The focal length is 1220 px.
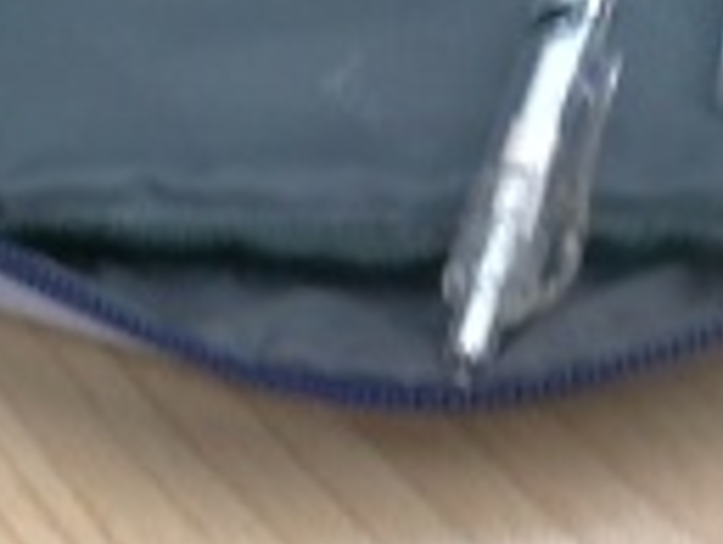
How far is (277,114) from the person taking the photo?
0.189m

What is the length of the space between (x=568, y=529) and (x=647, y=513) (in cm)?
1.1

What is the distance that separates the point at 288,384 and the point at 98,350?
1.65 inches

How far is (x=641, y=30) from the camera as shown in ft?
0.649

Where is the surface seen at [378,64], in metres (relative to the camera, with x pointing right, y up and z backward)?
(0.003, 0.033, -0.195)

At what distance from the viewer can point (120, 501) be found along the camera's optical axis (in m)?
0.165

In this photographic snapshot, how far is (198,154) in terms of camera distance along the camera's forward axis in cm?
18.5

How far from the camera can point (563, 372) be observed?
0.148 meters

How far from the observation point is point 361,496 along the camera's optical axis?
16.5 cm

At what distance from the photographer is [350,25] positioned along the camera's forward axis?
20.0 cm

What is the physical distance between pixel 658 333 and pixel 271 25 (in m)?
0.083

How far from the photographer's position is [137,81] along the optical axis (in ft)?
0.631

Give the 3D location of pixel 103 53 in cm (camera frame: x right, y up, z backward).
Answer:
(-4.0, 3.4, -19.5)

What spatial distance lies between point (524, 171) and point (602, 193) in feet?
0.052

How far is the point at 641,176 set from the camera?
0.575ft

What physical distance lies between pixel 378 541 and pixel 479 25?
87mm

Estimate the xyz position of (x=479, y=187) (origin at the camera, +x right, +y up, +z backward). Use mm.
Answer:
(16, 11, -165)

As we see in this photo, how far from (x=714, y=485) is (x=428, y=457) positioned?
39 mm
